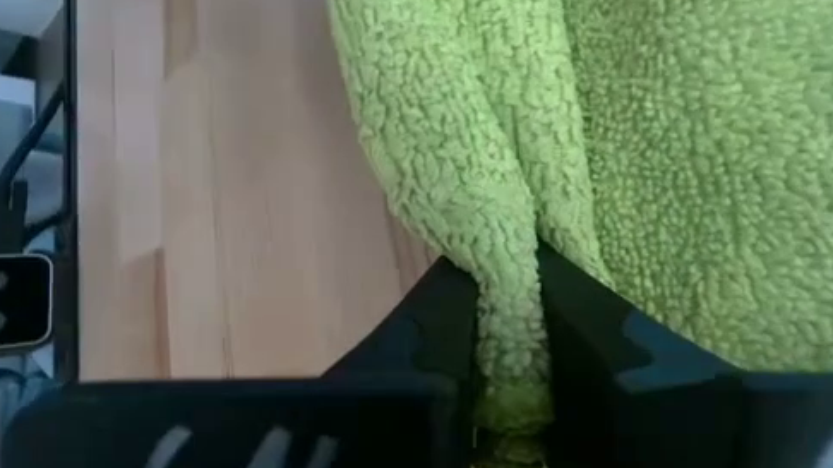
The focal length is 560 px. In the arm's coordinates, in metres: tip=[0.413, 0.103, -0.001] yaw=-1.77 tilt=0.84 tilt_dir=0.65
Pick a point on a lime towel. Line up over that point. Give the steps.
Lime towel: at (513, 307)
Going straight down, the gripper lands at: (517, 263)
Gap right in the image ≈ 0.016 m
Gap up in the image ≈ -0.006 m
Image right, in the arm's axes = (cos(yaw), sin(yaw)) = (cos(-1.77), sin(-1.77)) = (-0.198, -0.980)
Image up, in the arm's axes = (-sin(yaw), cos(yaw)) = (0.980, -0.198)
Move = gap right × image right + gap up × image up = 0.016 × (-0.198, -0.980) + (-0.006) × (0.980, -0.198) = (-0.009, -0.014) m
Goal = tip + move = (0.413, 0.103) + (-0.009, -0.014) = (0.404, 0.089) m
Length of the move = √((-0.009)² + (-0.014)²) = 0.017 m
Lined up already (within 0.02 m)? 0.017 < 0.02, so yes
